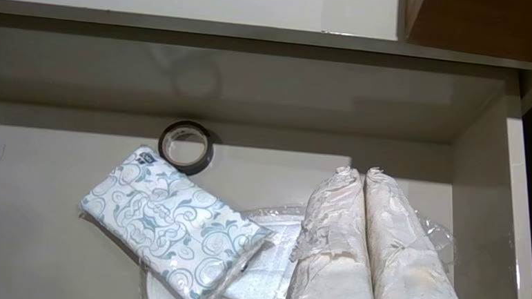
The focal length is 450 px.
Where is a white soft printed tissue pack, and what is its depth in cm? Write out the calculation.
Pixel: (193, 240)
Edge pixels: (140, 260), (205, 190)
Size in the image = √((205 - 140)² + (260 - 190)²) = 96 px
Actual size ≈ 9.5 cm
Depth = focal length × actual size / size in the image = 450 × 9.5 / 96 = 44.5 cm
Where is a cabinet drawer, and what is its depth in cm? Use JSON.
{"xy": [9, 284], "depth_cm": 48.1}
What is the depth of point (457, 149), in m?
0.533
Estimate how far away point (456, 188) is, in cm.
52.9
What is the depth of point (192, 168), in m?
0.521
